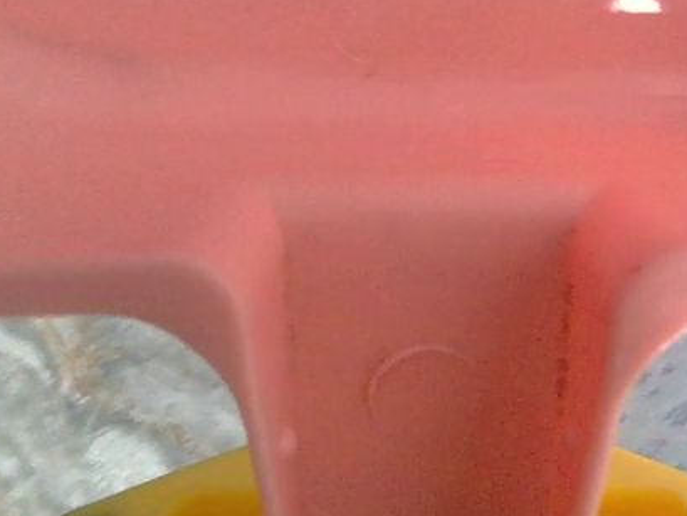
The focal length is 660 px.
more remote of the surface at (x=681, y=320) and the surface at (x=613, y=471) = surface at (x=613, y=471)
depth at the surface at (x=115, y=360) (cm) = 43.2
the surface at (x=679, y=431) → the surface at (x=434, y=294) length (cm) = 82.4
closest to lens, the surface at (x=516, y=318) or the surface at (x=679, y=431) = surface at (x=516, y=318)
the surface at (x=679, y=362) vs the surface at (x=434, y=294) nearer = surface at (x=434, y=294)
the surface at (x=679, y=362) to the surface at (x=613, y=471) straight line (cm) = 79.3
